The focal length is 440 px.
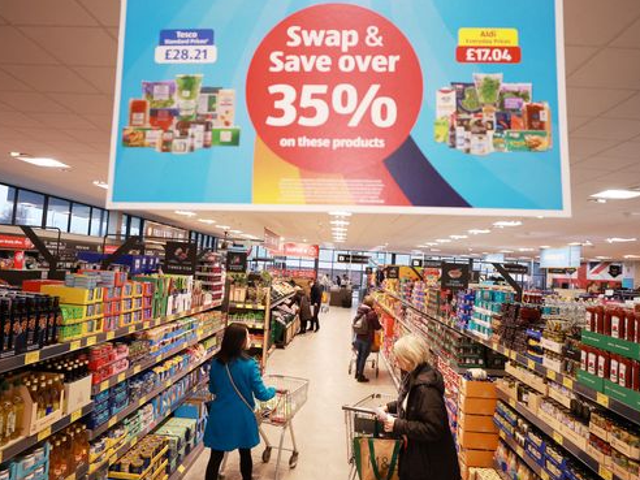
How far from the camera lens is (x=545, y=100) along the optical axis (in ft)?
4.33

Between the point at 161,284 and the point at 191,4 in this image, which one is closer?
the point at 191,4

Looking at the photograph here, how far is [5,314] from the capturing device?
2283mm

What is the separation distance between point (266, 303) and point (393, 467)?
5559mm

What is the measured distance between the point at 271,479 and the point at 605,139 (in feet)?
17.6

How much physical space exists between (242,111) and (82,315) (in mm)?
2250

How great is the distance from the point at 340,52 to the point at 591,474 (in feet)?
9.50

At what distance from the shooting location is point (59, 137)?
6649 millimetres

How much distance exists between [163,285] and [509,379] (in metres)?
3.49

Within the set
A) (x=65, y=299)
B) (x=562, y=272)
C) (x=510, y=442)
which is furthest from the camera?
(x=562, y=272)

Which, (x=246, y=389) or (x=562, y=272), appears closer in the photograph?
(x=246, y=389)

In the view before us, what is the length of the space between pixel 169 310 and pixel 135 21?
12.0 feet

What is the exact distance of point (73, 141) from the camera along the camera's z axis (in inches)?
269

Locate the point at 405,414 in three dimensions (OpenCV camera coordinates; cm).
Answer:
(64, 131, 335)

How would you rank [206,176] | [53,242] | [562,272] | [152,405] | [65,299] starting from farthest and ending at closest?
[562,272], [53,242], [152,405], [65,299], [206,176]

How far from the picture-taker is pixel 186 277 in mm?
5315

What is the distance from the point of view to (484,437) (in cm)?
413

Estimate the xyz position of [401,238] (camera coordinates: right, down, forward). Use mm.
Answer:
(4160, -86, 22743)

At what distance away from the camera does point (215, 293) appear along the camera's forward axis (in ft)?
22.8

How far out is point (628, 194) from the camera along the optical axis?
825 cm

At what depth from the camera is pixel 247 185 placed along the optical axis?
4.44ft

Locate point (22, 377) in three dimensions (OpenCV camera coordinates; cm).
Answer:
(-171, 79, 254)

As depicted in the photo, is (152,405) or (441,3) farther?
(152,405)
